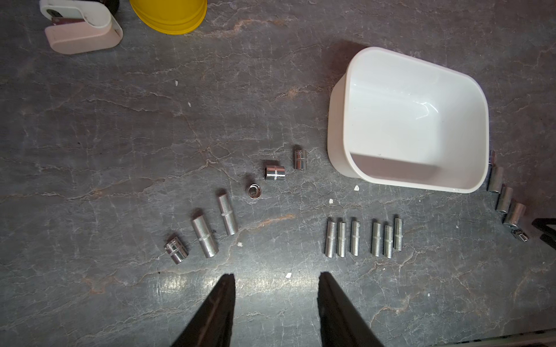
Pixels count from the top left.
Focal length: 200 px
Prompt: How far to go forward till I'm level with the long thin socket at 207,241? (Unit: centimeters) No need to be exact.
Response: around 11 cm

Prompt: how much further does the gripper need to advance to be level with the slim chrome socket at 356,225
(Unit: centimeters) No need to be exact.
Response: around 17 cm

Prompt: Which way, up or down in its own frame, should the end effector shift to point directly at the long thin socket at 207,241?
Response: down

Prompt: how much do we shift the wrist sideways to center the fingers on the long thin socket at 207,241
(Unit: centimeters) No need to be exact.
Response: 8 cm to the left

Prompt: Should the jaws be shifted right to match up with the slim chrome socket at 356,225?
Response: yes

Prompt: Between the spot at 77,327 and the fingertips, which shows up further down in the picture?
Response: the spot at 77,327

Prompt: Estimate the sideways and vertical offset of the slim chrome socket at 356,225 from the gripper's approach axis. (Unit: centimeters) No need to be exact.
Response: 12 cm to the right, then 12 cm down

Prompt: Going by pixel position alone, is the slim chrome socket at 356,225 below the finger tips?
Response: no

